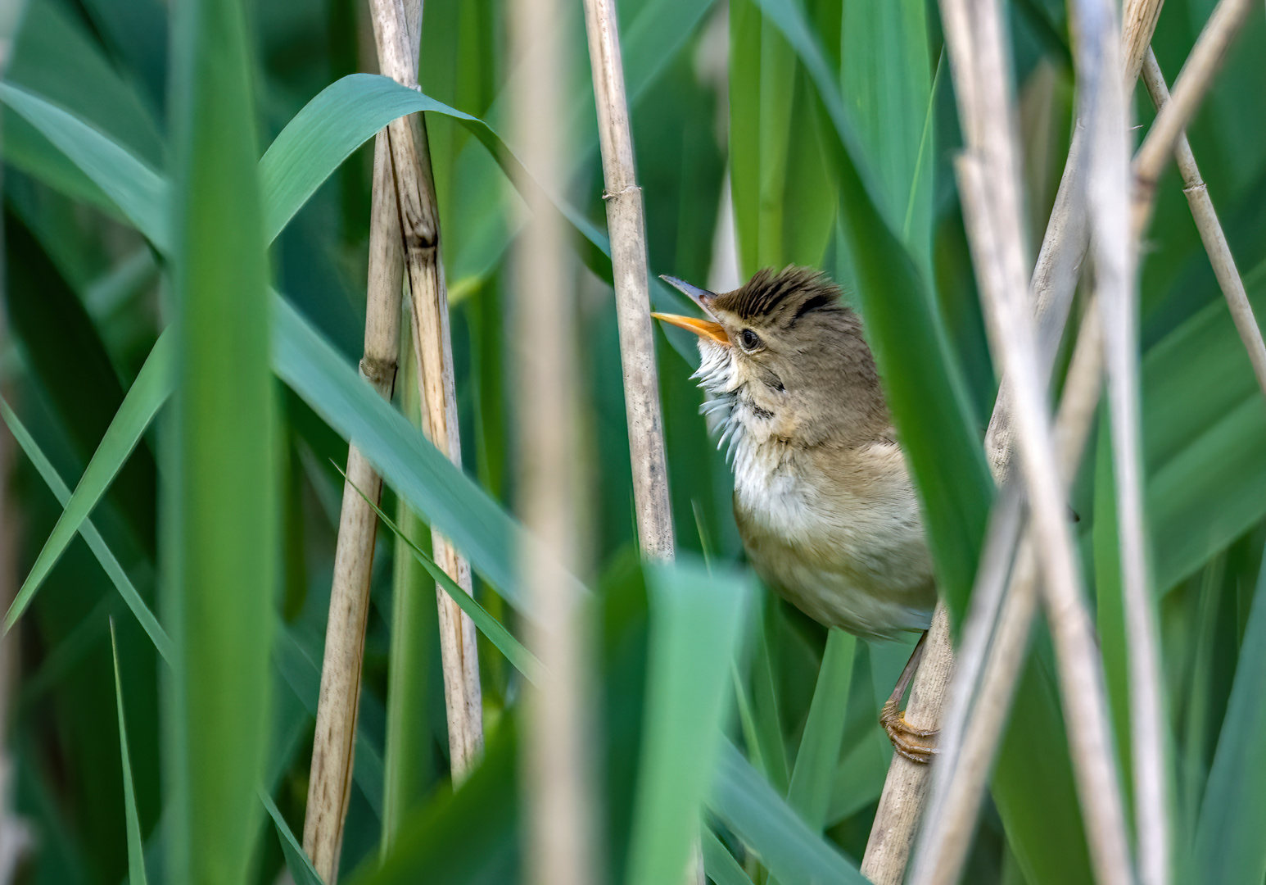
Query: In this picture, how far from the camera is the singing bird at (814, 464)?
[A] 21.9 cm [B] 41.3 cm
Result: A
